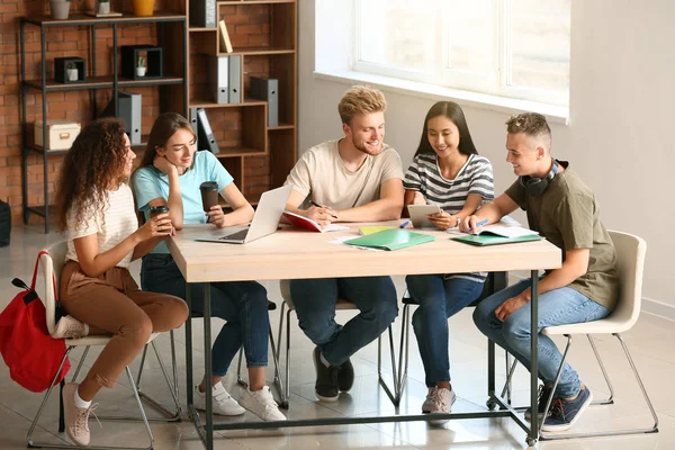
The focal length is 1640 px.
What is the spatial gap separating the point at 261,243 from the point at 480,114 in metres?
4.03

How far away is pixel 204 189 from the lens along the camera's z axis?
5.69m

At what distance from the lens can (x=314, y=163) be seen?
6334 millimetres

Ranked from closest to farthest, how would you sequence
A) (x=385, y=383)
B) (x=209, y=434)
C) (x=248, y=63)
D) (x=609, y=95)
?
(x=209, y=434), (x=385, y=383), (x=609, y=95), (x=248, y=63)

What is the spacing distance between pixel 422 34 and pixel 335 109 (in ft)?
3.22

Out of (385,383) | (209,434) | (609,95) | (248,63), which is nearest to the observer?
(209,434)

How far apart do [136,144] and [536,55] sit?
3072 millimetres

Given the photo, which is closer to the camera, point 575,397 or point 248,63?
point 575,397

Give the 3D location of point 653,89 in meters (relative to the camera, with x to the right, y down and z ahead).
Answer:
(1.49, -0.64, 7.73)

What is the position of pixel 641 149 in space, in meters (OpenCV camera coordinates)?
(1.46, -0.36, 7.88)

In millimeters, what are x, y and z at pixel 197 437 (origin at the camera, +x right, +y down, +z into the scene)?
(-486, 736, 5697)

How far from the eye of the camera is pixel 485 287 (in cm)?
621

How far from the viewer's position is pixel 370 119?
6147mm

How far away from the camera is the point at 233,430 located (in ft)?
18.9

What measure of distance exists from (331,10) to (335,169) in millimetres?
5179

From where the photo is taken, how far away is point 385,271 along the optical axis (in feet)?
17.0

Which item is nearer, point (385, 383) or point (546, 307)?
point (546, 307)

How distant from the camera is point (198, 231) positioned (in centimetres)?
577

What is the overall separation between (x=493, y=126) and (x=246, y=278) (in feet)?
13.9

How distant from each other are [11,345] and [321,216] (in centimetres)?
122

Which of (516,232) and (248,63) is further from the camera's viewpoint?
(248,63)

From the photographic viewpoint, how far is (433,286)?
19.4 ft

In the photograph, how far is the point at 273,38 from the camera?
11977mm
